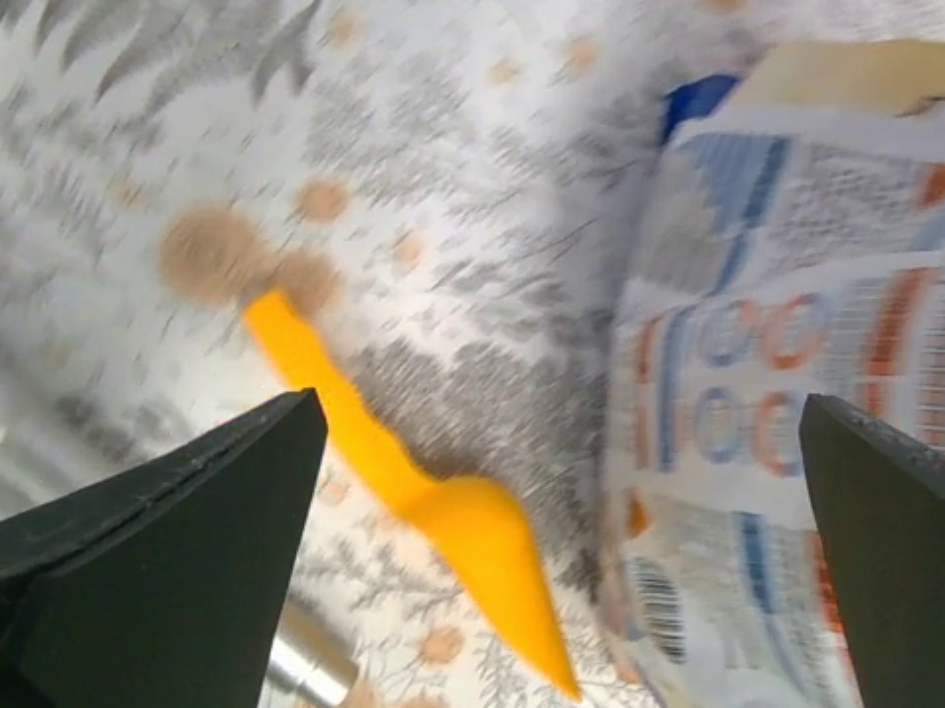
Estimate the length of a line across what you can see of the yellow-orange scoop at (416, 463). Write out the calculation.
True span: about 19.6 cm
Edge pixels: (265, 292), (559, 626)
Apparent span = sqrt((559 - 265)^2 + (626 - 292)^2) = 445 px
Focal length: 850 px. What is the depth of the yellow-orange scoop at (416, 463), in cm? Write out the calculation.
Distance = focal length * true span / apparent span = 850 * 19.6 / 445 = 37.4 cm
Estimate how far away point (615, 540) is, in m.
0.348
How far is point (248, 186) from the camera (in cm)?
38.7
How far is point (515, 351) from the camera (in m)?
0.421
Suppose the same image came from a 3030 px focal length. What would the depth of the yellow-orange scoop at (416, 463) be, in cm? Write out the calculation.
Distance = focal length * true span / apparent span = 3030 * 19.6 / 445 = 133.5 cm
